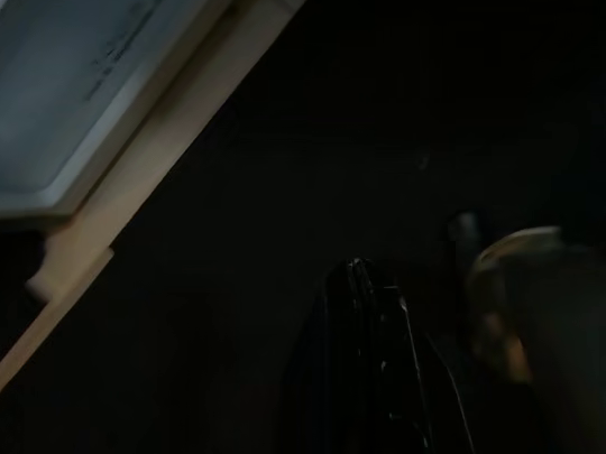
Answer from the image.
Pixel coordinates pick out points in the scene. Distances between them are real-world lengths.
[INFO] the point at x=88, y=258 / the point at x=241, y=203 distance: 227 mm.
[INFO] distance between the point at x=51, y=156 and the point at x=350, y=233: 374 mm.
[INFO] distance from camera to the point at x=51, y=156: 535 mm.
